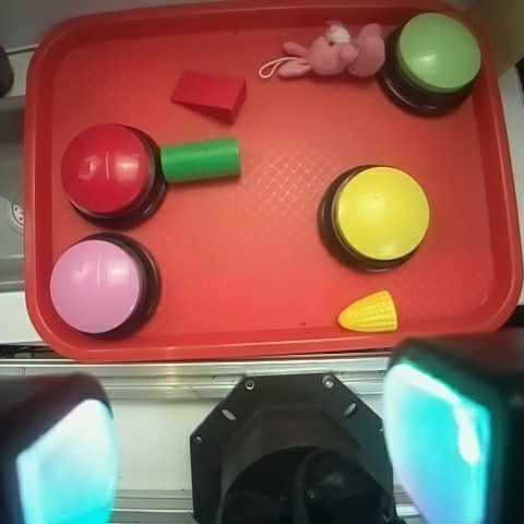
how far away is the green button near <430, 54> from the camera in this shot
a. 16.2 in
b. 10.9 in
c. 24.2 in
b
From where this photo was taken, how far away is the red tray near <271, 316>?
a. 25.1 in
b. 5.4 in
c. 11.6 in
c
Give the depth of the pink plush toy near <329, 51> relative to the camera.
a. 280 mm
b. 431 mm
a
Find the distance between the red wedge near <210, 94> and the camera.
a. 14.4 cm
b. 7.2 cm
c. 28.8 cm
c
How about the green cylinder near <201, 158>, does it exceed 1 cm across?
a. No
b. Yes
b
